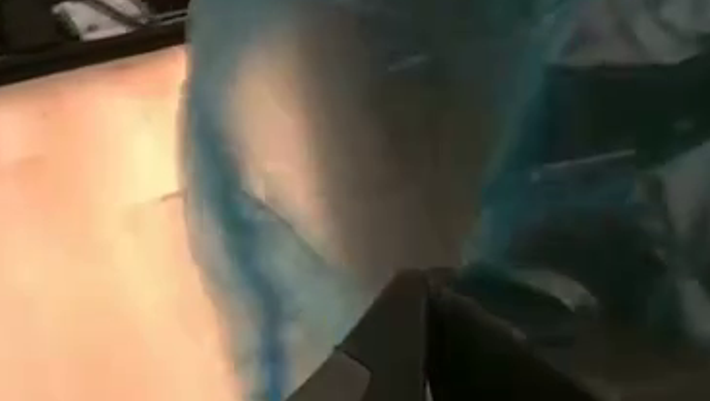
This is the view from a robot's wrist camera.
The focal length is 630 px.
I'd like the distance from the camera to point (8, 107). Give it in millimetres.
Somewhere near 433 mm.
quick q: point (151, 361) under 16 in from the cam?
Yes
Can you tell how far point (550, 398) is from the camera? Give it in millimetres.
Point (550, 398) sits about 61 mm away.
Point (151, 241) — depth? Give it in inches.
Approximately 13.7 in.
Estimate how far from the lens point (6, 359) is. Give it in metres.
Depth: 0.288 m.
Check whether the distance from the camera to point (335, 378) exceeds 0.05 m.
Yes
